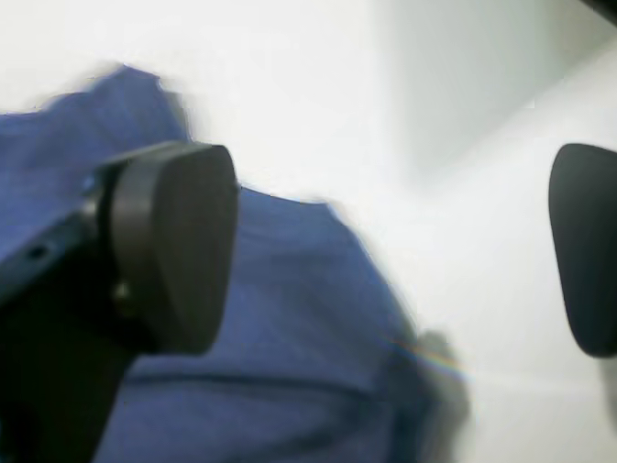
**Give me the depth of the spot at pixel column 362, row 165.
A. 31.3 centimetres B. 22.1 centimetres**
A. 31.3 centimetres

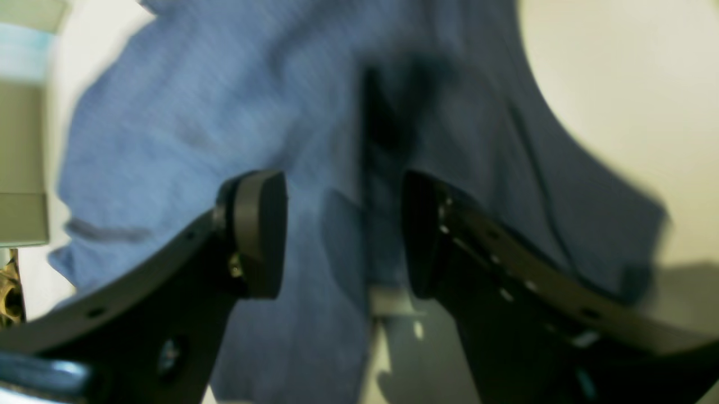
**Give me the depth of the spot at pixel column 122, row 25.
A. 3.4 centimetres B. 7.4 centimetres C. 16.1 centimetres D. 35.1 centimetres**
D. 35.1 centimetres

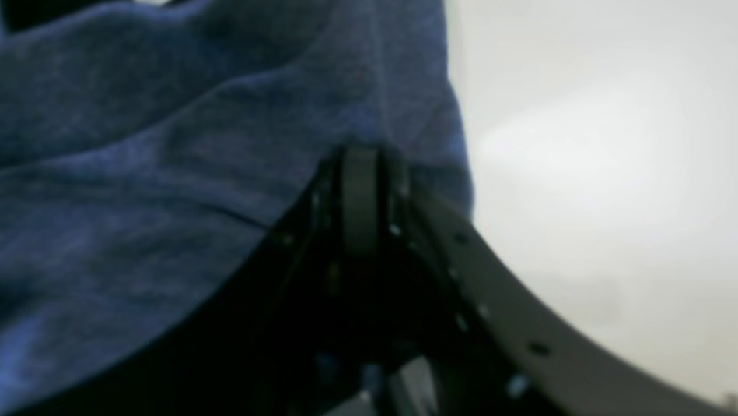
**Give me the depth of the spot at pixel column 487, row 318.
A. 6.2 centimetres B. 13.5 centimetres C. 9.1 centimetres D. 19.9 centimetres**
A. 6.2 centimetres

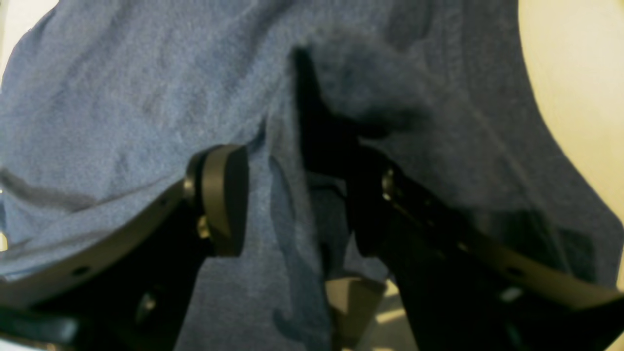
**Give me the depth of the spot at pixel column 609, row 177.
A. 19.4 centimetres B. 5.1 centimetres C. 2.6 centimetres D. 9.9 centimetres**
D. 9.9 centimetres

